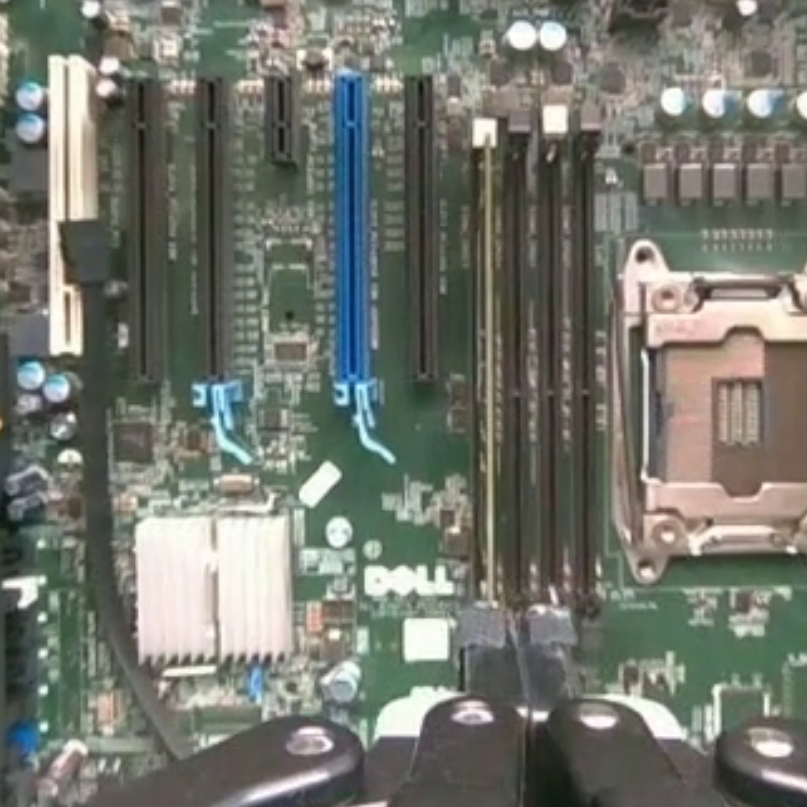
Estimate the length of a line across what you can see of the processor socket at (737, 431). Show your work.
Physical span ≈ 8.5 cm
Opposite edges: (735, 271), (739, 555)
Span in pixels = √((739 - 735)² + (555 - 271)²) = 284 px
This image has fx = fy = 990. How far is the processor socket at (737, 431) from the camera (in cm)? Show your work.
Depth = focal length × physical span / span in pixels = 990 × 8.5 / 284 = 29.6 cm
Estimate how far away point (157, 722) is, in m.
0.29
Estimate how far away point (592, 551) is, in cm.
29.3
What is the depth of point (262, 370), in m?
0.30
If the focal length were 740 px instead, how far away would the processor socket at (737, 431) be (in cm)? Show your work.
Depth = focal length × physical span / span in pixels = 740 × 8.5 / 284 = 22.1 cm
